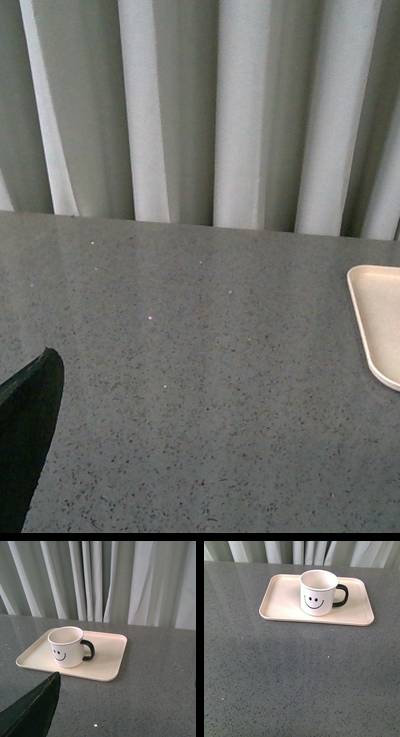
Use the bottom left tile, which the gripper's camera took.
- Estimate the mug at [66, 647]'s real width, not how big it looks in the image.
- 9.3cm
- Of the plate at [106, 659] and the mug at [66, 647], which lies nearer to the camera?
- The mug
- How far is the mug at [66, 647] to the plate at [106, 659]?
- 13.1cm
